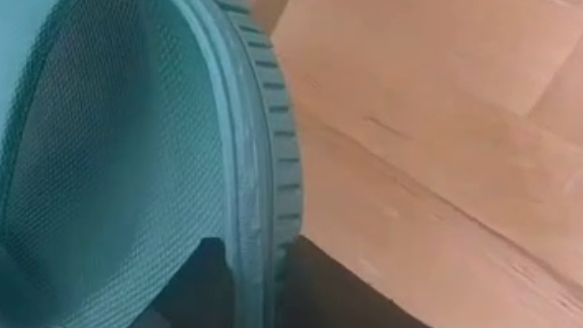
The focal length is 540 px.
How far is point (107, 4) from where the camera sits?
116 mm

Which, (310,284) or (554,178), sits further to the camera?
(554,178)

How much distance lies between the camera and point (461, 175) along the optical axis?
0.822 feet

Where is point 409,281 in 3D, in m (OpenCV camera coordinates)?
(0.055, 0.056, 0.266)

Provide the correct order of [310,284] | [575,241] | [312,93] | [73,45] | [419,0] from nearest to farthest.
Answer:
1. [310,284]
2. [73,45]
3. [575,241]
4. [419,0]
5. [312,93]

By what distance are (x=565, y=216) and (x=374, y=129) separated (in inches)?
3.45

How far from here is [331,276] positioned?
3.39 inches

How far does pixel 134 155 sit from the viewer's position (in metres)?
0.128

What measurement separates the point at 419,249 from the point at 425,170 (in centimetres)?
3.7

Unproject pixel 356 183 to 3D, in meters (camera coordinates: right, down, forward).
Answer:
(0.032, 0.010, 0.279)

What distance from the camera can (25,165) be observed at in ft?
0.414

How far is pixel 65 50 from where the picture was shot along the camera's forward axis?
11.9 cm

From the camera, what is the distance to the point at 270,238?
100 millimetres

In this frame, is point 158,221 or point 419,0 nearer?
point 158,221

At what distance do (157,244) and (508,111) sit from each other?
0.170m

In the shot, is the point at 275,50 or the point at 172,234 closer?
the point at 172,234

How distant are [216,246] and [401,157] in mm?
178

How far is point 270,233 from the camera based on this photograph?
0.101 metres

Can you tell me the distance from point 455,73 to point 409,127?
31mm

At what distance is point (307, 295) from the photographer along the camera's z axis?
8.4 cm

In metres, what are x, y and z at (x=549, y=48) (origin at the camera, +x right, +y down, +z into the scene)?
(0.100, -0.046, 0.229)

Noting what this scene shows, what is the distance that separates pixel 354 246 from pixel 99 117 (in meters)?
0.181

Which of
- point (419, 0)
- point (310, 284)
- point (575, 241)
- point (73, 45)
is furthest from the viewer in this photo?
point (419, 0)
